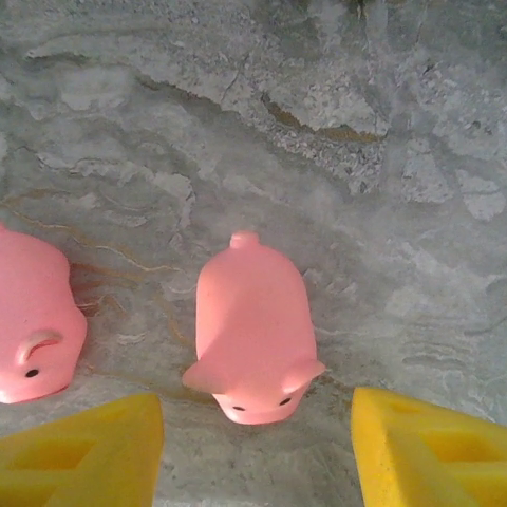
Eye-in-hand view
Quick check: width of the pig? roughly 3.6 centimeters
